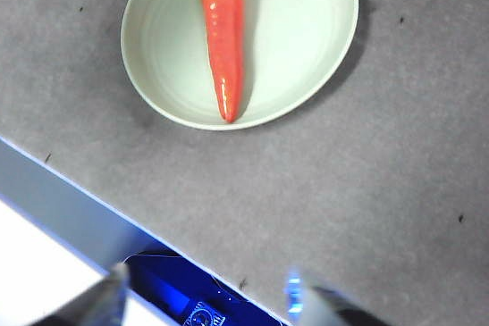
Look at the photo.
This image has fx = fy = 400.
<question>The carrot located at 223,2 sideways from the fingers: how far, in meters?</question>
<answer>0.012 m right</answer>
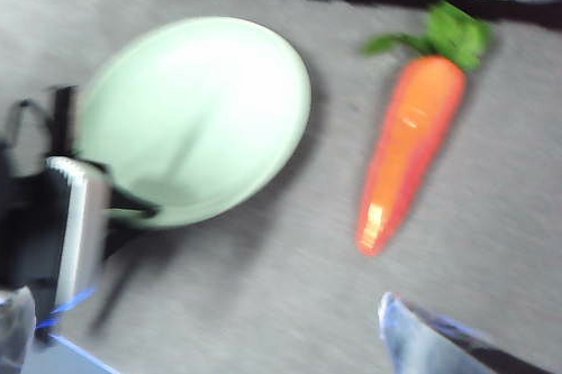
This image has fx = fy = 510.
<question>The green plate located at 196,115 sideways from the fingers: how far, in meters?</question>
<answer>0.012 m left</answer>
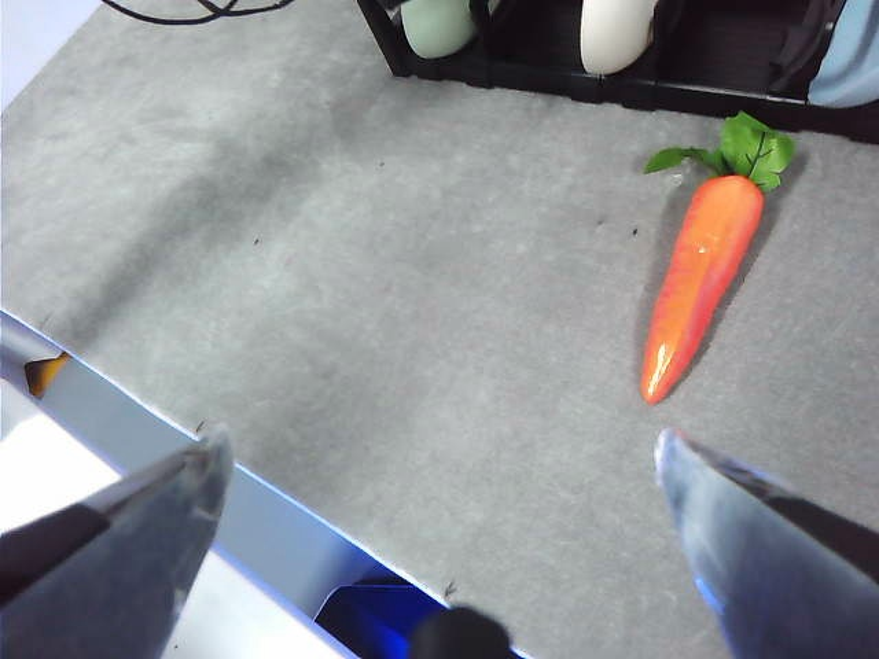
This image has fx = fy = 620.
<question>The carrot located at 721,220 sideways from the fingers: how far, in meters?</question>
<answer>0.154 m right</answer>
